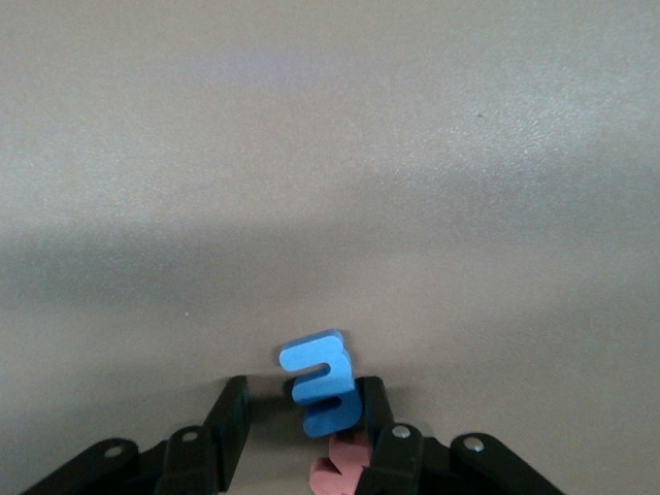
[request] What's the camera depth reading for the pink-red letter at x=347, y=466, in m? Roughly is fine. Reply in plain English.
[reply] The depth at the pink-red letter at x=347, y=466 is 0.15 meters.
[request] What depth would a depth sensor at the camera report for the blue letter at x=323, y=384, in m? Roughly is fine. Reply in plain English.
[reply] The distance between the lens and the blue letter at x=323, y=384 is 0.15 meters.
[request] What's the spatial distance between the blue letter at x=323, y=384 and the pink-red letter at x=347, y=466, in m? Roughly is fine. Reply in plain English.
[reply] Measured point to point, the blue letter at x=323, y=384 and the pink-red letter at x=347, y=466 are 0.03 meters apart.
[request] What's the length of the vector from point x=201, y=164 to point x=57, y=366, in m? Roughly is fine. Reply in plain English.
[reply] Measured in 3D, the distance from point x=201, y=164 to point x=57, y=366 is 0.10 meters.
[request] Find the depth of point x=80, y=331. [m] Roughly is fine. Reply in plain English.
[reply] Relative to the camera, point x=80, y=331 sits at a depth of 0.15 meters.
[request] distance camera point x=438, y=74
[m] Roughly is fine. Reply in plain English.
[reply] The depth at point x=438, y=74 is 0.14 meters.
[request] Can you measure point x=438, y=74 to point x=364, y=249, in m? Roughly is fine. Reply in plain English.
[reply] The actual distance between point x=438, y=74 and point x=364, y=249 is close to 0.07 meters.
